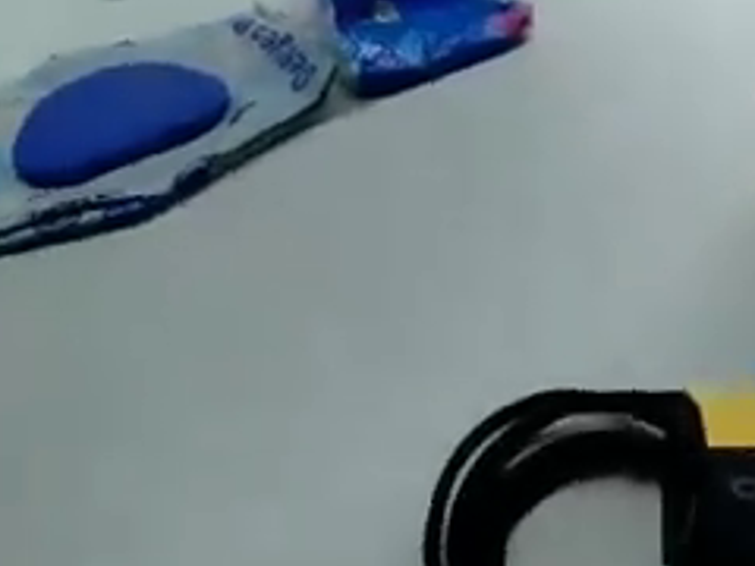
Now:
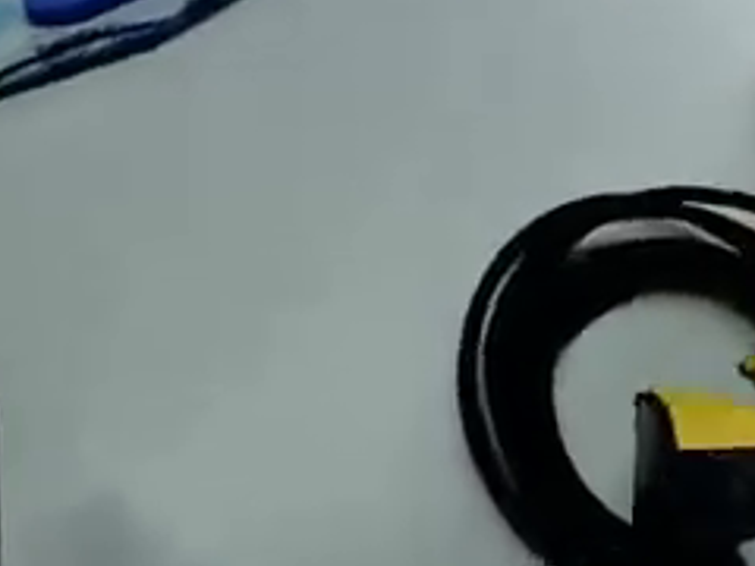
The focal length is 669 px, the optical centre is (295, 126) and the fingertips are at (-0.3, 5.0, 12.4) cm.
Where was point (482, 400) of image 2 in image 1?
[443, 561]
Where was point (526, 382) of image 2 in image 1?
[483, 550]
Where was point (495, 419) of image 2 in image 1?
out of view
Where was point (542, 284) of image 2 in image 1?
[502, 469]
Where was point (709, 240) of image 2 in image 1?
[655, 433]
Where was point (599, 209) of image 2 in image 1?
[555, 403]
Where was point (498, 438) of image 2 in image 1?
out of view
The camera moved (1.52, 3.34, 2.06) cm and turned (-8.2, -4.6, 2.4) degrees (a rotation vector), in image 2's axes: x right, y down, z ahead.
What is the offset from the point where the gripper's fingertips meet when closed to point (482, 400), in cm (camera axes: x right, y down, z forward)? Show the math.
Match in image 1: (443, 561)
Lens distortion: too large to triangulate
Depth ≈ 13.7 cm
Right of the camera ≈ 4.2 cm
Down from the camera ≈ 6.1 cm
Offset = (right, down, depth) - fingertips = (4.2, 6.1, 13.7) - (-0.3, 5.0, 12.4) = (4.5, 1.1, 1.3) cm
Between the fingers? maybe
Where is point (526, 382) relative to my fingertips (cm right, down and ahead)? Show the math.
Match in image 1: (483, 550)
Lens distortion: too large to triangulate
Depth ≈ 13.9 cm
Right of the camera ≈ 5.3 cm
Down from the camera ≈ 5.9 cm
Offset = (right, down, depth) - fingertips = (5.3, 5.9, 13.9) - (-0.3, 5.0, 12.4) = (5.6, 0.9, 1.5) cm
Between the fingers? no
